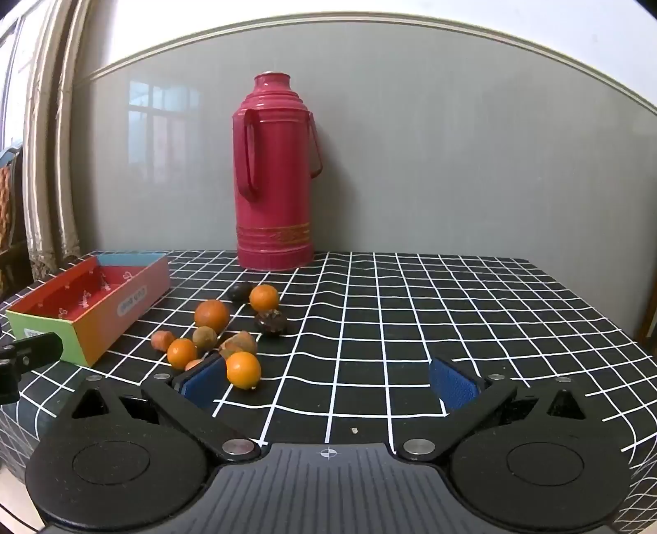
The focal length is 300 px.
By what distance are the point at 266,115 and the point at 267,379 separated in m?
0.401

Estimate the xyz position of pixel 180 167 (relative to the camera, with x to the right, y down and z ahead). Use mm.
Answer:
(-348, -240, 647)

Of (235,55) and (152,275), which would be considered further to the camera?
(235,55)

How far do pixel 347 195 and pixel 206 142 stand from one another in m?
0.345

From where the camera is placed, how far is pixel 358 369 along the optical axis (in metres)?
0.277

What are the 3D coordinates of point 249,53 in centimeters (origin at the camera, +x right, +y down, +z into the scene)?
(-17.5, -48.1, 55.7)

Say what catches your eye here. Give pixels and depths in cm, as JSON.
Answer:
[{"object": "open cardboard box", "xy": [88, 324], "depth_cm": 25.1}, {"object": "tall red thermos", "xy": [274, 176], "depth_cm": 48.8}, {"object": "small orange-red chunk", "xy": [162, 340], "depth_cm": 28.5}]

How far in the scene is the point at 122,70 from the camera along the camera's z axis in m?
0.575

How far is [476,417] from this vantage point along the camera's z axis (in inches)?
2.48

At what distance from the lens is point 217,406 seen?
224mm

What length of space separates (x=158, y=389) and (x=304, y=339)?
0.843ft

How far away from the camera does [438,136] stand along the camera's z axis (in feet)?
1.897

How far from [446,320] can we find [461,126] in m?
0.438

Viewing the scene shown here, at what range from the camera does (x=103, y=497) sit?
0.102 feet

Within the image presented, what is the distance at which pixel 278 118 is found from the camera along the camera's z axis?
0.461 m

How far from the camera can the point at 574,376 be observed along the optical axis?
23.1 cm

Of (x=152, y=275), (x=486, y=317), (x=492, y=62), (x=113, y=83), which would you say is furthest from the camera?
(x=113, y=83)

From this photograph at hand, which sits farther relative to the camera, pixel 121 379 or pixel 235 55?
pixel 235 55
